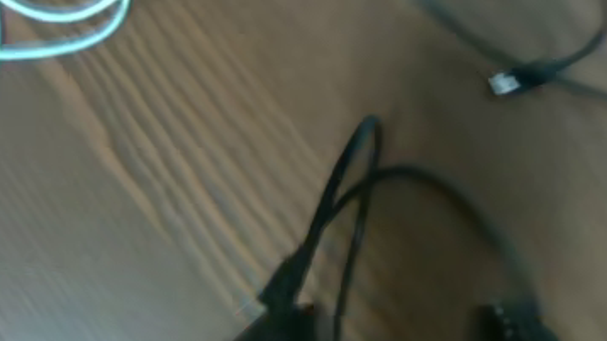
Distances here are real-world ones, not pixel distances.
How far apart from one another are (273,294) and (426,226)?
0.281ft

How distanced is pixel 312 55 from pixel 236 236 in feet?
0.34

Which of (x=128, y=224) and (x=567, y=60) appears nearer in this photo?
(x=128, y=224)

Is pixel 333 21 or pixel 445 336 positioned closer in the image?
pixel 445 336

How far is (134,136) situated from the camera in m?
0.28

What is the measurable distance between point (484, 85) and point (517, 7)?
0.210ft

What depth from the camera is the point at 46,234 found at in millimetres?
262

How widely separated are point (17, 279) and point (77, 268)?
0.02 meters

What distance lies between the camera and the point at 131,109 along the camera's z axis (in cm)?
27.9

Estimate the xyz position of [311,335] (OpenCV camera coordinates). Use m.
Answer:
(0.005, 0.078, 0.271)

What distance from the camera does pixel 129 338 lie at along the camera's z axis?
10.17 inches

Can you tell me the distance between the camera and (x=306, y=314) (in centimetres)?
27.2

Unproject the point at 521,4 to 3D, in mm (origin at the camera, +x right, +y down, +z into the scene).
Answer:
(140, -107, 332)

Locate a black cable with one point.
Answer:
(358, 228)

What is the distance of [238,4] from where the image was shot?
0.983 ft

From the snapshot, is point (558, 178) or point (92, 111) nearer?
point (92, 111)

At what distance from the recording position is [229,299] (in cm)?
26.8

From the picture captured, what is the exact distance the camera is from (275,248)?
276 millimetres
